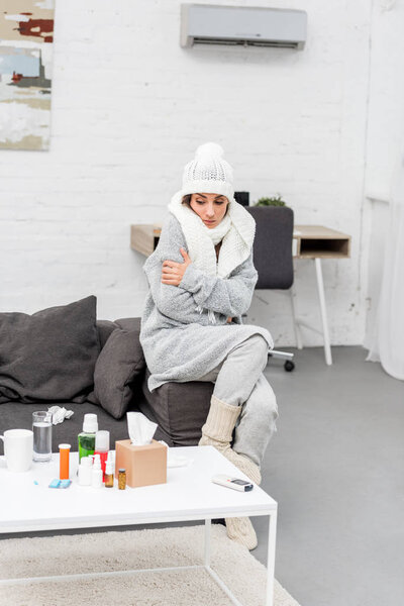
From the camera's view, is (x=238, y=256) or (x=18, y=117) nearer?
(x=238, y=256)

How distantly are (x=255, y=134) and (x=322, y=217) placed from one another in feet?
2.26

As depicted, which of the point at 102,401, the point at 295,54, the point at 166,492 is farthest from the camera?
the point at 295,54

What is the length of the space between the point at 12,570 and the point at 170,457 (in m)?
0.56

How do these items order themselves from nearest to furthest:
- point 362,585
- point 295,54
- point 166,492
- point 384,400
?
point 166,492
point 362,585
point 384,400
point 295,54

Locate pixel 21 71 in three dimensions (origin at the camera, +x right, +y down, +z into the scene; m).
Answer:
(-0.98, -1.26, 5.05)

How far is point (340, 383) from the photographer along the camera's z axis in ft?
16.4

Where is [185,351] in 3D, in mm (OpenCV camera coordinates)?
(-54, 160, 3031)

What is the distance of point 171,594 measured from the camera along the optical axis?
2475 mm

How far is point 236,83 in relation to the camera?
546 cm

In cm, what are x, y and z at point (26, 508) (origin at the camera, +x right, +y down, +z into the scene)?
(-39, 46, 206)

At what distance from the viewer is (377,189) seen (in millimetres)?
5824

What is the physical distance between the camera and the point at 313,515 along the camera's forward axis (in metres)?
3.15

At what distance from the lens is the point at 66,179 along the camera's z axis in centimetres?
527

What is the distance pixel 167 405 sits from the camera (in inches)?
117

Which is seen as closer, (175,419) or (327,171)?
(175,419)

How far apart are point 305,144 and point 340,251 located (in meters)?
0.71

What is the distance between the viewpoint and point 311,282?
585 cm

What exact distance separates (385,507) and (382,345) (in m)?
2.18

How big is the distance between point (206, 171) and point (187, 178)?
8 centimetres

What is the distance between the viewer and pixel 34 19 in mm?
5035

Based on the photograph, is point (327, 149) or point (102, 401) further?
point (327, 149)

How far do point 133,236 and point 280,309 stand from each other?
1075 mm
